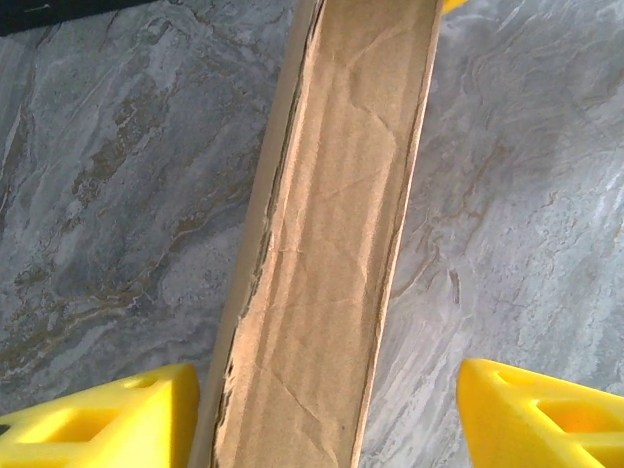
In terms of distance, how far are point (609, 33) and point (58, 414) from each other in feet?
1.224

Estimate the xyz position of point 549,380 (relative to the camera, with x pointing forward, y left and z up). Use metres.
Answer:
(0.075, -0.046, -0.029)

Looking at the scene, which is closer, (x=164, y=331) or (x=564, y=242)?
(x=564, y=242)

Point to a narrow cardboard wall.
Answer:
[325,236]

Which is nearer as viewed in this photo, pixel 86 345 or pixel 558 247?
pixel 558 247

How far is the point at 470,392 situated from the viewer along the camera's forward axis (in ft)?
0.279

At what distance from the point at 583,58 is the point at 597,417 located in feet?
0.984

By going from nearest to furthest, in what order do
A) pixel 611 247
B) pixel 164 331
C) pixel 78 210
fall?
pixel 611 247 → pixel 164 331 → pixel 78 210

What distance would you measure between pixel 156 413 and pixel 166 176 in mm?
276

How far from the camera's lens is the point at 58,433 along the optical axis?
68 millimetres

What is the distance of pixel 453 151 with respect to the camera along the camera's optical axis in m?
0.285

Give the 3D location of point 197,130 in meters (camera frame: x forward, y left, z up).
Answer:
(0.321, 0.093, 0.084)

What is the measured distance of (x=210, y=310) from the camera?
303 mm

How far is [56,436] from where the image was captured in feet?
0.222

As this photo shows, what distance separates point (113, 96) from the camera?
33.8 cm

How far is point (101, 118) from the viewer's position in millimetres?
338

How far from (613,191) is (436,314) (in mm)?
148

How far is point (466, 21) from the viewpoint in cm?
29.3
